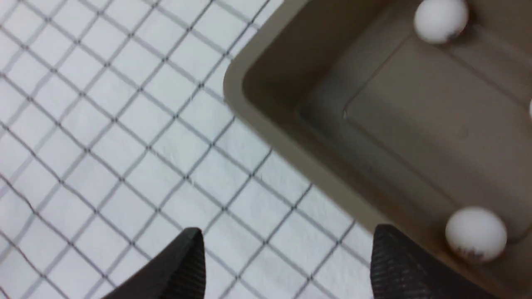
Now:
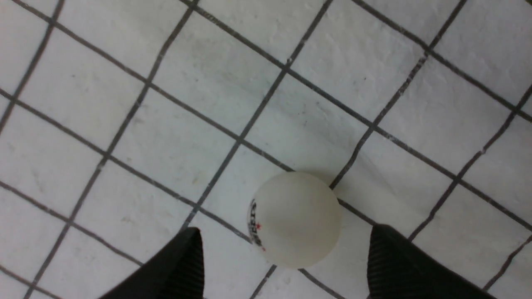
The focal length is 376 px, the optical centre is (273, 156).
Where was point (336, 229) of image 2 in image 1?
out of view
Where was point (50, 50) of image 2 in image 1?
hidden
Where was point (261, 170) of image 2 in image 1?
out of view
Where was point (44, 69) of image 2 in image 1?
hidden
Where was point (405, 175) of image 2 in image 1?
out of view
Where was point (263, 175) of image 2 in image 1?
out of view
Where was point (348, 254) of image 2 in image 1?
out of view
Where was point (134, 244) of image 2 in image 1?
out of view
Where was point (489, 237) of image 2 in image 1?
out of view
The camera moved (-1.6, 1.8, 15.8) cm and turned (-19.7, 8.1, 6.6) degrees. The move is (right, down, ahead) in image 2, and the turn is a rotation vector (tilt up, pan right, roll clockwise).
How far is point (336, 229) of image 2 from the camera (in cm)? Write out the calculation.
Match in image 1: out of view, so can't triangulate
Estimated depth ≈ 15.4 cm
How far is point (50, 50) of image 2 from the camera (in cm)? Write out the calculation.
Match in image 1: hidden, so can't triangulate
Estimated depth ≈ 16.9 cm
